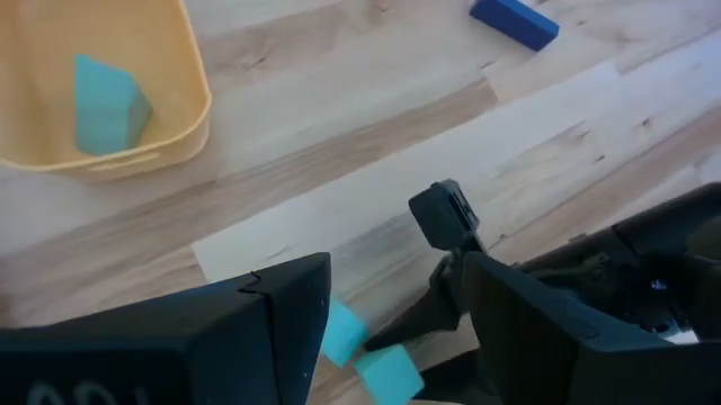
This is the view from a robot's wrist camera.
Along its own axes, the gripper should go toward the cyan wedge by 156 millimeters left and 38 millimeters up.
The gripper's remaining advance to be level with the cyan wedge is 115 millimeters.
